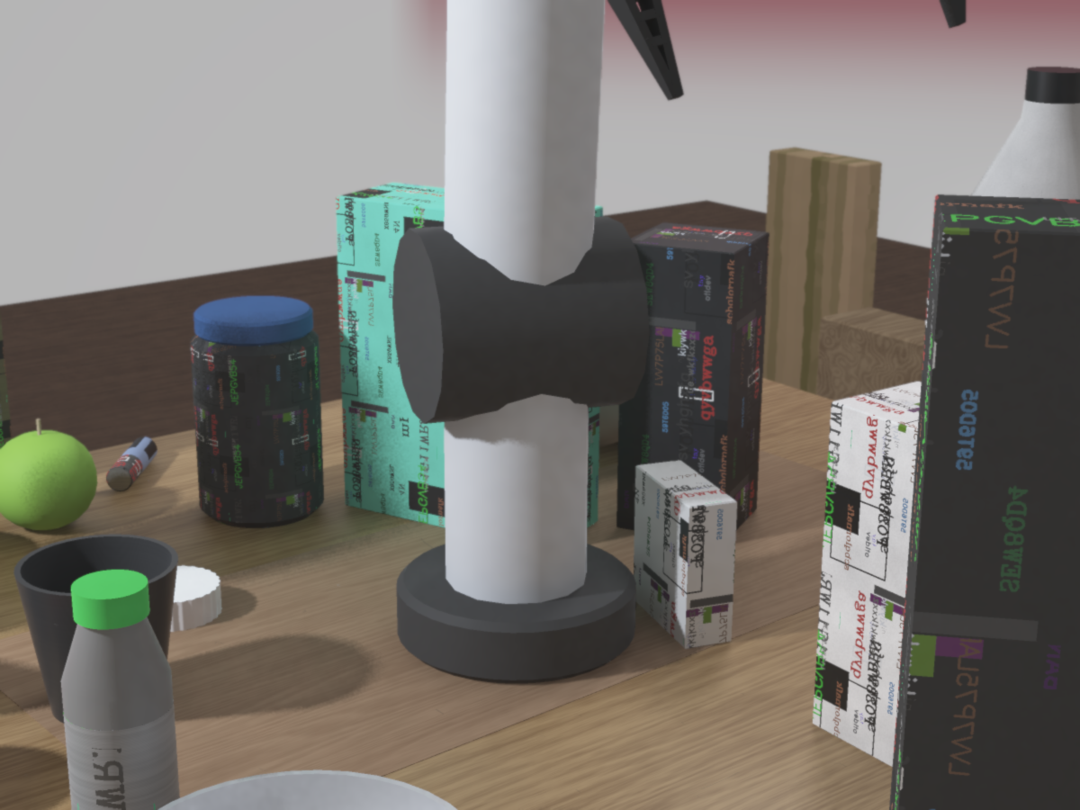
Of the point at (977, 209) and the jar at (257, 411), the more distant from the viewpoint is the jar at (257, 411).
Of the box at (684, 553) and the battery at (131, 464), the more distant from the viewpoint is the battery.
Of the point at (595, 436) and the bottle at (118, 699), the more distant from the viewpoint is the point at (595, 436).
Of the point at (770, 366) and the point at (806, 571), the more distant from the viewpoint is the point at (770, 366).
Of the point at (1036, 751) and the point at (292, 509), the more distant from the viewpoint is the point at (292, 509).
From the viewpoint of this photo, the point at (717, 211) is 708.2 centimeters away.
A string stretched from the point at (595, 436) to the bottle at (118, 699) would measure 47.7 centimeters.
